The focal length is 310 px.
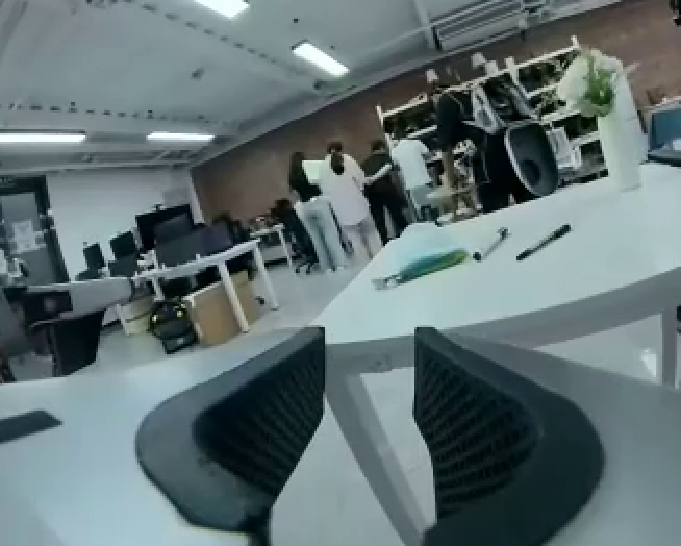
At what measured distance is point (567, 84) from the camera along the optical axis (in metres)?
0.500

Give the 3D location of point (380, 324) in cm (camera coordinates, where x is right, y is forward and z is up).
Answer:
(5.6, 46.7, -7.5)

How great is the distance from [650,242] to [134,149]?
18.423ft

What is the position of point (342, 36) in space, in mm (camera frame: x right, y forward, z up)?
(-26, 3168, 2885)

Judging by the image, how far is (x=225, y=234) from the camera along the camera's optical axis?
10.105 feet

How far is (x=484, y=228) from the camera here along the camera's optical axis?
0.742 m

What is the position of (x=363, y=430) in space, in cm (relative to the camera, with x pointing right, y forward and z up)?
(3.4, 52.8, -26.2)

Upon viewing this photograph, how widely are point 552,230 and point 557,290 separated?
0.247 metres

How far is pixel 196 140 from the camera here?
15.505ft

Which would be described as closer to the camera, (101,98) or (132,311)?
(101,98)

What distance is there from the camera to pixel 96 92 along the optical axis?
2.711 metres

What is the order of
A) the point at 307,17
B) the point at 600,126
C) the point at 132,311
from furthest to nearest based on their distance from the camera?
the point at 132,311, the point at 307,17, the point at 600,126

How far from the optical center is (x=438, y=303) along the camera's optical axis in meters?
0.462

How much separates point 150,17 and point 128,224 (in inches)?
160.05

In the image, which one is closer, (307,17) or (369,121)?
(307,17)

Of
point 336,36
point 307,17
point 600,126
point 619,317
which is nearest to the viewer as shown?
point 619,317

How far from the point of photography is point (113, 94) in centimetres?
290.0

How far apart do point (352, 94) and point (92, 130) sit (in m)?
3.703

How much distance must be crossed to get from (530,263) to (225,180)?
17.944ft

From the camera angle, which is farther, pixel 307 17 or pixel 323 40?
pixel 323 40

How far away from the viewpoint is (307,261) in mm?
4653

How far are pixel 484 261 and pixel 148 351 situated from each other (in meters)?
3.668

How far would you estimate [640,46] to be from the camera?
8.235ft
